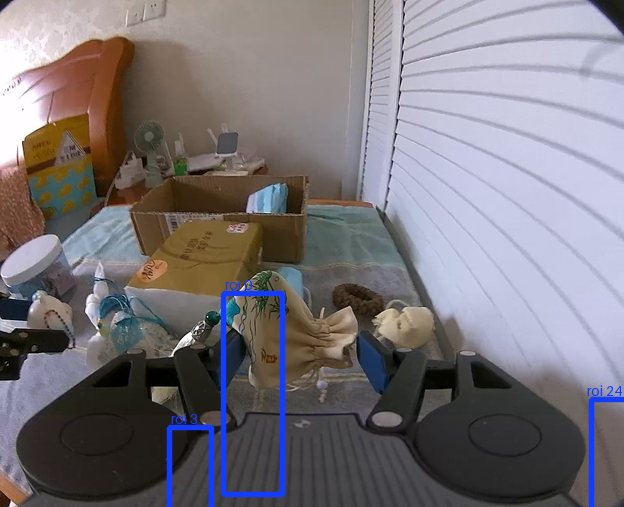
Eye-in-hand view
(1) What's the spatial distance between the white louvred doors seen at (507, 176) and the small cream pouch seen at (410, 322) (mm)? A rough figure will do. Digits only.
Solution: 138
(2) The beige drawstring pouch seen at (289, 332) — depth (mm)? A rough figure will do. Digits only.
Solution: 132
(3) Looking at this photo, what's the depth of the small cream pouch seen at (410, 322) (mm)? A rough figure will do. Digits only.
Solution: 220
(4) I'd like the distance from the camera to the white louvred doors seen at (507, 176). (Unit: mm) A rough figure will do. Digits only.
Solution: 164
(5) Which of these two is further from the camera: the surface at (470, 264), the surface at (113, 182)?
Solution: surface at (113, 182)
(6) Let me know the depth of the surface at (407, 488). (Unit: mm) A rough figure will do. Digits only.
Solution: 36
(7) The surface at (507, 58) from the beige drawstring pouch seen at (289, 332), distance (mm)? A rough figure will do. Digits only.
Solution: 242
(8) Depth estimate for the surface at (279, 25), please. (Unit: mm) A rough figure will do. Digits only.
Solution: 720
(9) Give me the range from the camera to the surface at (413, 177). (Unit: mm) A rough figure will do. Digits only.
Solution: 365
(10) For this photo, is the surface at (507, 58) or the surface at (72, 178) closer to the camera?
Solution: surface at (507, 58)
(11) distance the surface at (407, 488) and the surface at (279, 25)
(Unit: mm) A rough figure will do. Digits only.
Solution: 1091
